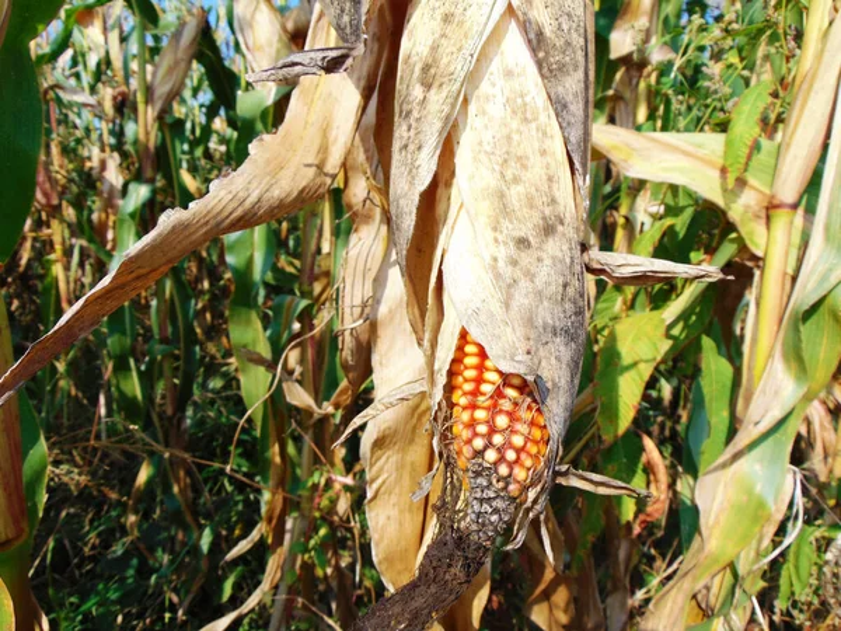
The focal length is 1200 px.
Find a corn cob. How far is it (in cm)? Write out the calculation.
Pixel: (494, 436)
Opposite edges: (466, 330), (502, 529)
Size in the image = √((502 - 466)² + (529 - 330)²) = 202 px
Actual size ≈ 7.5 cm
Depth = focal length × actual size / size in the image = 1200 × 7.5 / 202 = 44.6 cm
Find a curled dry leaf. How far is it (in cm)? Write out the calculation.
Pixel: (394, 438)
Opposite edges: (391, 250), (397, 586)
Size in the image = √((397 - 391)² + (586 - 250)²) = 336 px
Actual size ≈ 15.5 cm
Depth = focal length × actual size / size in the image = 1200 × 15.5 / 336 = 55.4 cm
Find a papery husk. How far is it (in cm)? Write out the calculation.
Pixel: (517, 237)
Opposite edges: (501, 18), (517, 544)
Size in the image = √((517 - 501)² + (544 - 18)²) = 526 px
Actual size ≈ 19.8 cm
Depth = focal length × actual size / size in the image = 1200 × 19.8 / 526 = 45.2 cm
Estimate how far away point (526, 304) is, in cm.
44.8
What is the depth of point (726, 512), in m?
0.57
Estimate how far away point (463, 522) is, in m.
0.45
